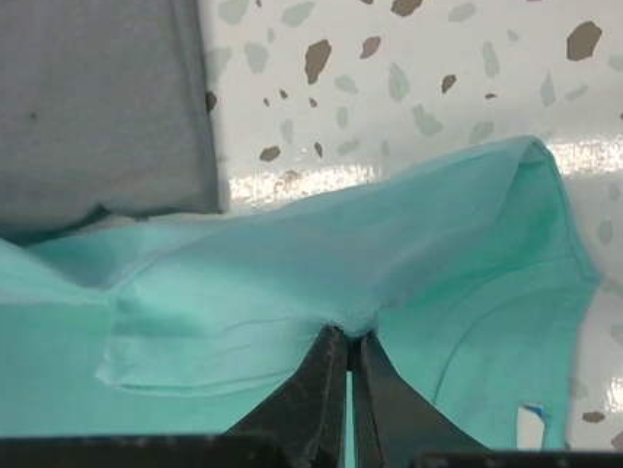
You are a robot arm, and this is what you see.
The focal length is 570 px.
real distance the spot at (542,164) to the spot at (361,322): 170 mm
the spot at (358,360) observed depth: 117 mm
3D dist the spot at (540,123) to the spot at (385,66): 88 mm
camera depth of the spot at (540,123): 282 mm
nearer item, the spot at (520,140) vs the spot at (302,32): the spot at (520,140)
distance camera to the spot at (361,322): 151 mm
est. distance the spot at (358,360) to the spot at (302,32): 258 mm
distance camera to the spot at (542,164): 275 mm
